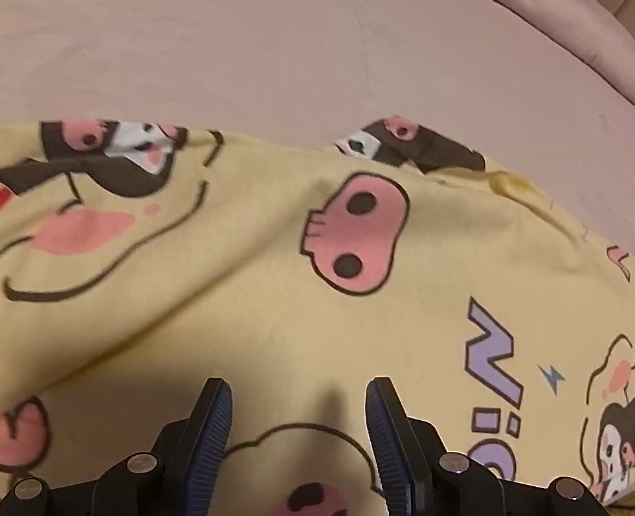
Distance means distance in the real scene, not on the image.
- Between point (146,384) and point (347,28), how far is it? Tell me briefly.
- Best guess: 287 millimeters.
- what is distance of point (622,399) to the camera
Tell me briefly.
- Looks like 214 millimeters.
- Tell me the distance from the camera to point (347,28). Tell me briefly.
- About 282 millimeters.
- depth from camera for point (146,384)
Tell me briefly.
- Approximately 126 millimeters.
